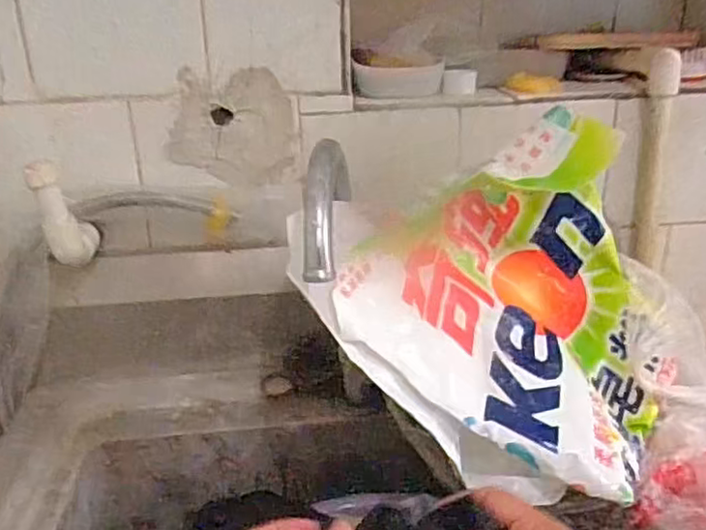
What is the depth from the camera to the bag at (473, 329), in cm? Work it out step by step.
Edge pixels: (548, 109), (548, 504)
True size across the line of sight: about 31.0 cm
Apparent size = 504 - 109 = 395 px
Focal length: about 670 px
Distance = focal length * true size / apparent size = 670 * 31.0 / 395 = 52.6 cm
